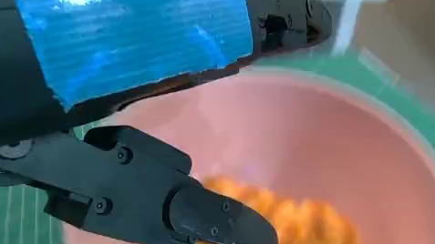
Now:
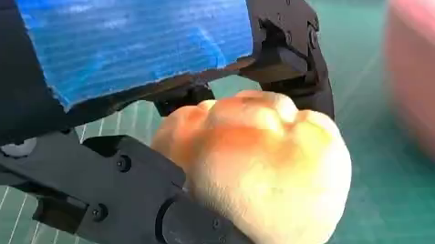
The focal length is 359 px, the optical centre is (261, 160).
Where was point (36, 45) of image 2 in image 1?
on the gripper
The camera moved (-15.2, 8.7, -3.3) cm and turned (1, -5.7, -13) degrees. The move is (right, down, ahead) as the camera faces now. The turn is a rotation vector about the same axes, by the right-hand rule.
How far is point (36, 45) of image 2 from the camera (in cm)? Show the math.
Match in image 1: it moves with the camera, so can't triangulate
Depth by eye ≈ 5.1 cm
